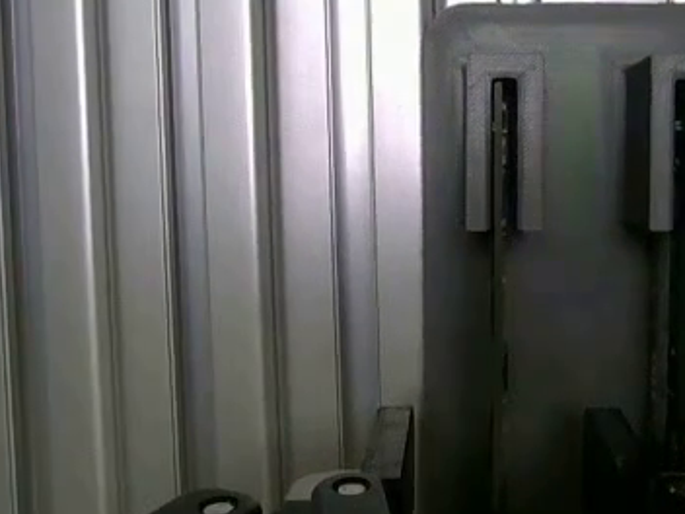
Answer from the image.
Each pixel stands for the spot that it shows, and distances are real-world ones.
From the spot at pixel (349, 318) to the spot at pixel (141, 293) it is 5 cm.
Along the camera's viewing axis, the spot at pixel (637, 400) is 17 cm out.
From where the picture was taken, the spot at pixel (170, 481) is about 20 cm away.
In the real scene, the spot at pixel (170, 481) and the spot at pixel (43, 154) are separated by 9 cm, point to point.
From where the picture was taken, the spot at pixel (349, 318) is about 19 cm away.
From where the picture was taken, the spot at pixel (141, 293) is about 20 cm away.
The distance of the spot at pixel (63, 172) from the spot at pixel (345, 135) is about 7 cm.
The spot at pixel (43, 154) sits 19 cm from the camera.
